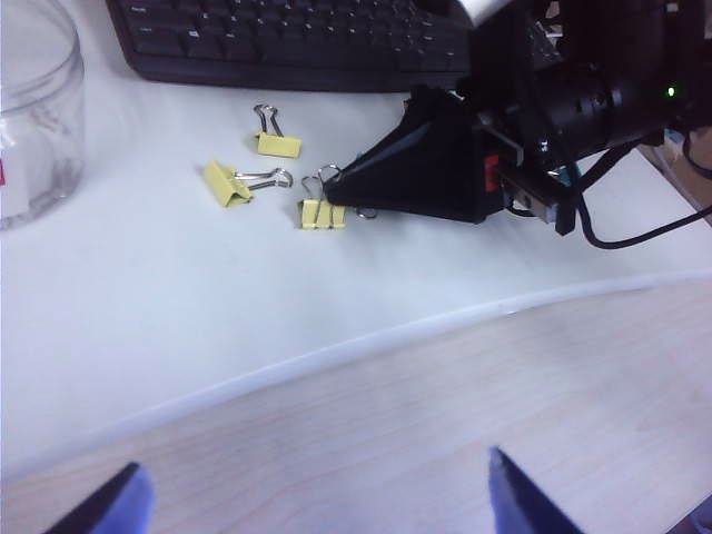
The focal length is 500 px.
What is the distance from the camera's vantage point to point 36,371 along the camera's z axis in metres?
0.186

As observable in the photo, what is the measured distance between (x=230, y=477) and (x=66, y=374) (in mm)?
94

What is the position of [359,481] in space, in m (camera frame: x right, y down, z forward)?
(-0.003, 0.111, 0.265)

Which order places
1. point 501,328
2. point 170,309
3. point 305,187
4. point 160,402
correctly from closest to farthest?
1. point 160,402
2. point 170,309
3. point 305,187
4. point 501,328

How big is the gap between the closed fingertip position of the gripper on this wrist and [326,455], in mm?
183

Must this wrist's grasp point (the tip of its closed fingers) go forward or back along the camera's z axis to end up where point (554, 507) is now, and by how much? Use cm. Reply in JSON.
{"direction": "back", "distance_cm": 1.7}

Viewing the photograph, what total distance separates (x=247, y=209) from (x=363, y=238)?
0.067 m

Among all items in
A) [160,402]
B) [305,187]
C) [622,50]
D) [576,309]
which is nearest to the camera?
[160,402]

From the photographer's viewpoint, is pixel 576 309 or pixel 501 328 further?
pixel 576 309

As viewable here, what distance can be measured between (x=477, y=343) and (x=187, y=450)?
201mm

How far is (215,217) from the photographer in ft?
0.859

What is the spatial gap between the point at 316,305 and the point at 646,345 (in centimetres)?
31.4

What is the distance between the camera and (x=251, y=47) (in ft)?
1.093

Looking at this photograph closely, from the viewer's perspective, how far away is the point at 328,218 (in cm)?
28.4

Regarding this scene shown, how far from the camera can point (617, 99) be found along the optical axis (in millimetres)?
249

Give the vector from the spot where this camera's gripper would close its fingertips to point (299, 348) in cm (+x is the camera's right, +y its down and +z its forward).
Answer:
(-2.1, -0.1, 13.8)

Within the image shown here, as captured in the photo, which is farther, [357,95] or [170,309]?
[357,95]

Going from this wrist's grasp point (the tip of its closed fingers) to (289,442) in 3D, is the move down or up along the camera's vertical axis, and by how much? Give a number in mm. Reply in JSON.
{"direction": "down", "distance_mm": 53}

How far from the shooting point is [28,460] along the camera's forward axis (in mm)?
168

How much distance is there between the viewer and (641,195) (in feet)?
1.519

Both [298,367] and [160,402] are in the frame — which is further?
[298,367]

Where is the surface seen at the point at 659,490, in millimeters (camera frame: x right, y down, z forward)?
(195, 148, 337)

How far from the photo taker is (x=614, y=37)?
24.0cm

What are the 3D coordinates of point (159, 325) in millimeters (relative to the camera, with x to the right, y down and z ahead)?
(-87, 24, 215)

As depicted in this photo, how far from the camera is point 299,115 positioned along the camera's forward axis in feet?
1.127

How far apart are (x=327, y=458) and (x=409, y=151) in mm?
167

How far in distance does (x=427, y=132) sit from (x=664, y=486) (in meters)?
0.287
